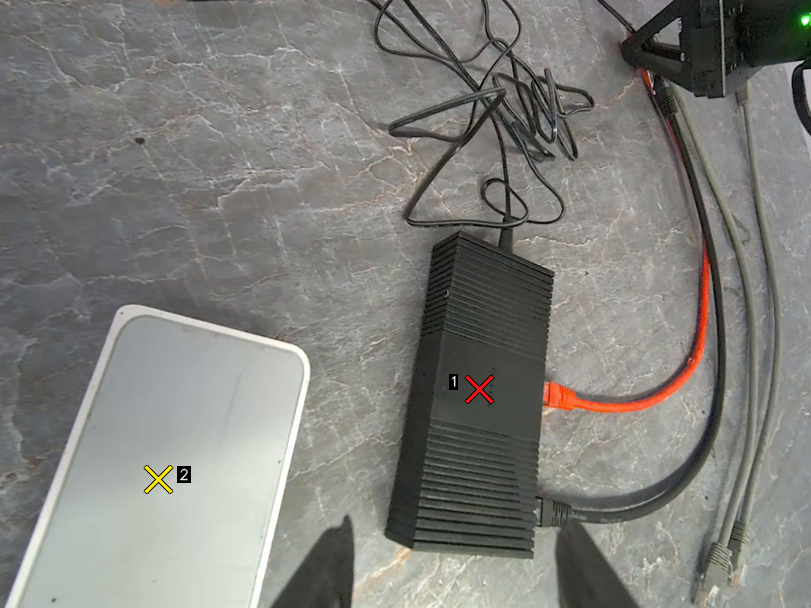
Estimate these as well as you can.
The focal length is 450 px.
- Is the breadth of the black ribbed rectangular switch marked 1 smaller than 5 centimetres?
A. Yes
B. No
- B
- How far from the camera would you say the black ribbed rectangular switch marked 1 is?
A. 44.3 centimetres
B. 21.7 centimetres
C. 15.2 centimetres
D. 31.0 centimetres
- B
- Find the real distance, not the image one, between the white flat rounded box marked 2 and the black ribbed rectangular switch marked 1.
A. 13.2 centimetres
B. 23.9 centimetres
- A
